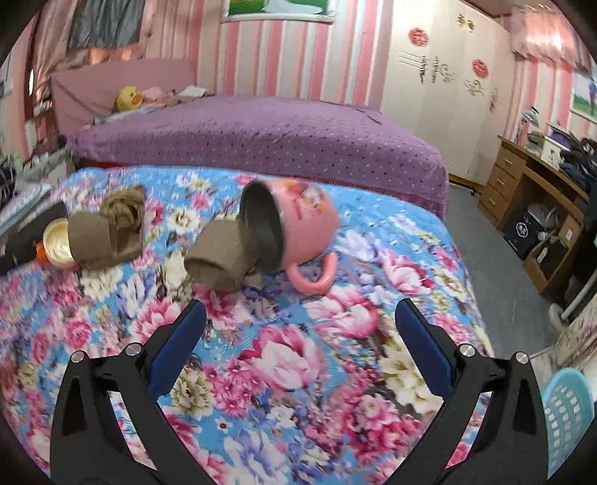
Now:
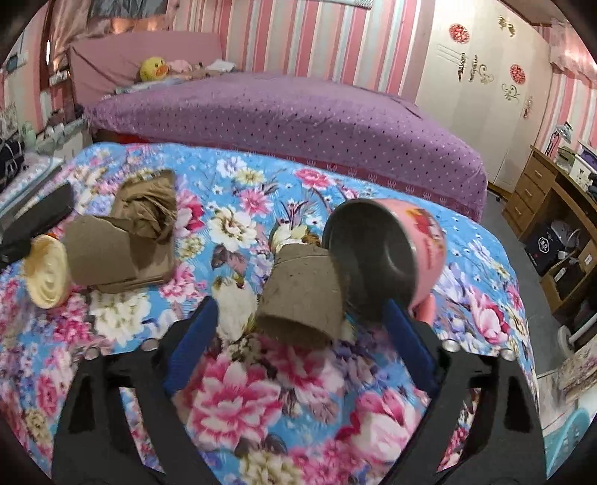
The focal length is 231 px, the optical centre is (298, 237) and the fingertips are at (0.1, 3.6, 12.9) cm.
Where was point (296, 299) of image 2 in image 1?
[208, 248]
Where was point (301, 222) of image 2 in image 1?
[233, 211]
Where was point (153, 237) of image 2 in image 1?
[128, 227]
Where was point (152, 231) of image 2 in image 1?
[128, 222]
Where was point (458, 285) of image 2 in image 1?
[371, 248]
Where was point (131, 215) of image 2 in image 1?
[114, 213]
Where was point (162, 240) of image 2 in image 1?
[135, 230]
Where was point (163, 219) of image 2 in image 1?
[136, 213]
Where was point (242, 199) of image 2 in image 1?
[192, 201]
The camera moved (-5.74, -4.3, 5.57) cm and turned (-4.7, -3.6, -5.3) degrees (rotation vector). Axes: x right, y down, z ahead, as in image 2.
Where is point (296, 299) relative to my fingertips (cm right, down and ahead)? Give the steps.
Same point in image 1: (208, 248)
Lens distortion: small
With the camera's turn undone = (208, 248) rotated by (4.7, 3.6, 5.3) degrees = (225, 222)
Shift in y = 222 - 299 = -77 px
Pixels from centre = 222 - 237 = -15 px
Depth = (focal length * move down - pixels from centre * move ahead) / shift = (231 * (-4.3) - (-15) * 5.57) / (-77) = (-993.3 - (-83.55)) / (-77) = -909.75 / (-77) = 11.8 cm
Right of the camera = (x - centre x) * depth / focal length = (296 - 298) * 11.8 / 231 = -0.1 cm
Down from the camera = (y - centre y) * depth / focal length = (299 - 237) * 11.8 / 231 = 3.2 cm
Offset = (right, down, depth) - fingertips = (-0.1, 3.2, 11.8) - (0.1, 3.6, 12.9) = (-0.2, -0.4, -1.1) cm
Between the fingers? yes
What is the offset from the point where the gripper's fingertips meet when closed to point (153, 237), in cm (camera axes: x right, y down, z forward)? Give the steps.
Same point in image 1: (128, 227)
Lens distortion: too large to triangulate
Depth ~ 15.2 cm
Right of the camera ~ -11.1 cm
Down from the camera ~ 0.0 cm
Offset = (right, down, depth) - fingertips = (-11.1, 0.0, 15.2) - (0.1, 3.6, 12.9) = (-11.2, -3.6, 2.3) cm
Between the fingers? no
